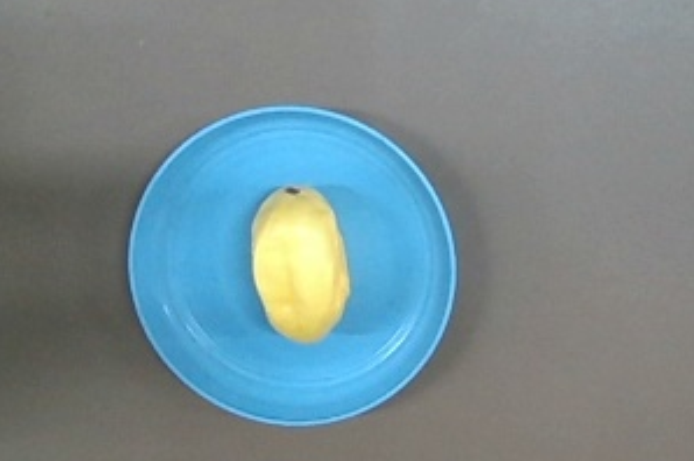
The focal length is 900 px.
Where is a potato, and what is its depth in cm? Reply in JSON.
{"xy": [301, 266], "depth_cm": 49.6}
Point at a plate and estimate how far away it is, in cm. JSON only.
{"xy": [404, 322], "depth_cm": 55.7}
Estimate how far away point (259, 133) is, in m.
0.535
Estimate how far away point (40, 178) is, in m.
0.556
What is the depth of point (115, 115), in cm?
54.8
